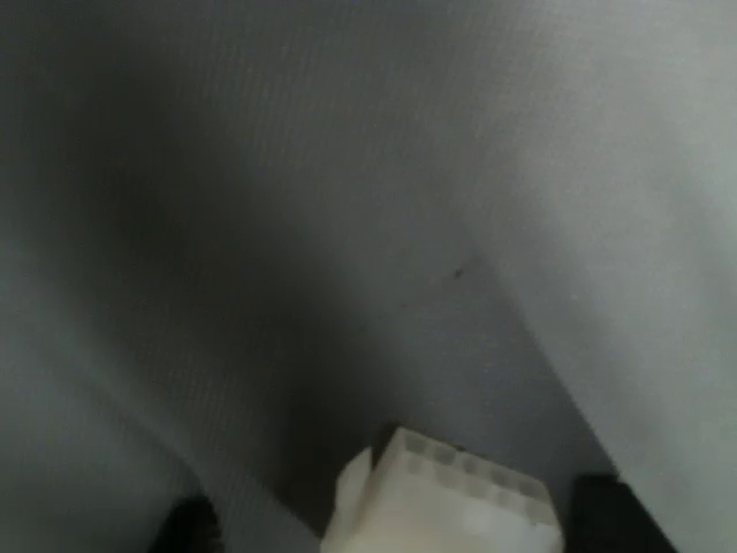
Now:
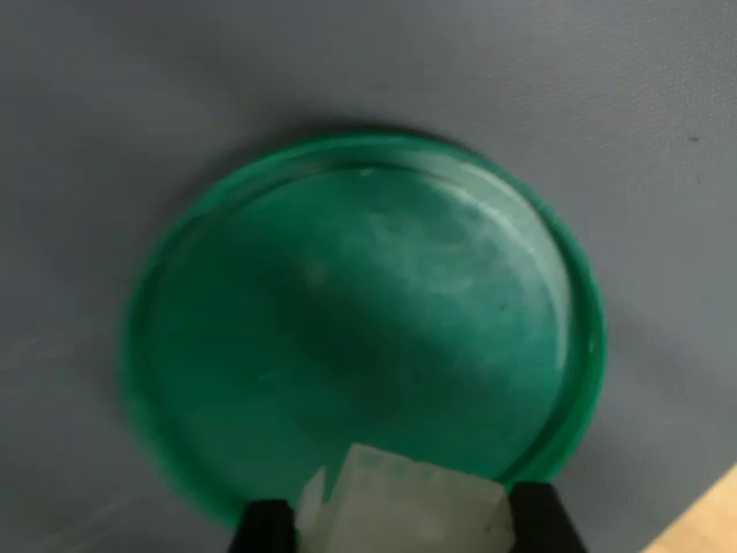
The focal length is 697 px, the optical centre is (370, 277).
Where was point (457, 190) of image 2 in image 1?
out of view
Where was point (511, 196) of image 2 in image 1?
out of view
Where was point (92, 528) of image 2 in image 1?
out of view
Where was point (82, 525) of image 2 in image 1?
out of view
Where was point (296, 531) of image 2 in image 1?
on the gripper
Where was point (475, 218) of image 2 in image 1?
out of view
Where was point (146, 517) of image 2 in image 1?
out of view
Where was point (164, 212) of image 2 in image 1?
out of view
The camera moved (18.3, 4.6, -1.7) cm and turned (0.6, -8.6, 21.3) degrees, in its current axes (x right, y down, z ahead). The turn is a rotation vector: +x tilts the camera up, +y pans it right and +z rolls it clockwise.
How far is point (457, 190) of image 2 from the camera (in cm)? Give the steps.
In image 1: out of view, so can't triangulate
Depth ~ 12.0 cm
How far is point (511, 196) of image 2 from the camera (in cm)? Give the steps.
In image 1: out of view, so can't triangulate
Depth ~ 12.1 cm
